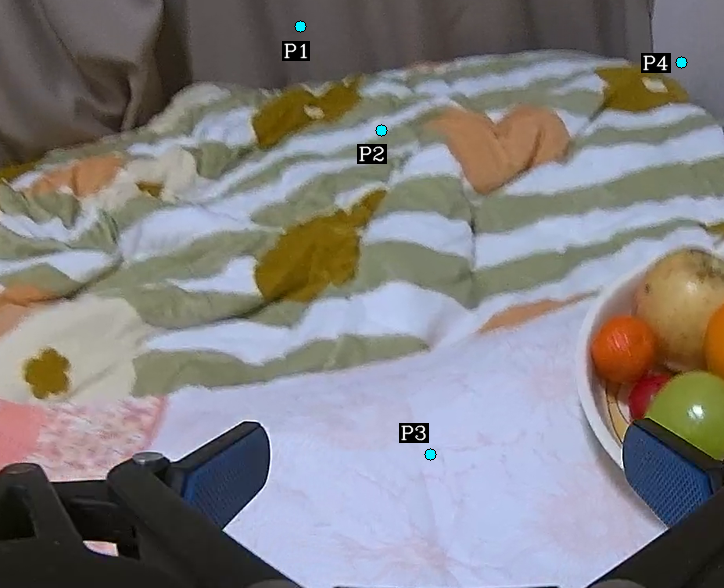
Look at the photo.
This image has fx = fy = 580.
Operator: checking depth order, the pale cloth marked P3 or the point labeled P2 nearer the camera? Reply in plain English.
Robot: The pale cloth marked P3 is closer to the camera.
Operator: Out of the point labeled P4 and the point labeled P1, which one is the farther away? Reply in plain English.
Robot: The point labeled P1 is the farther one.
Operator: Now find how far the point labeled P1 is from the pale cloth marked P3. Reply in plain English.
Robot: Roughly 1200 millimetres.
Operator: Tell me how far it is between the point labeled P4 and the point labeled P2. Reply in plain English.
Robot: About 718 millimetres, straight-line.
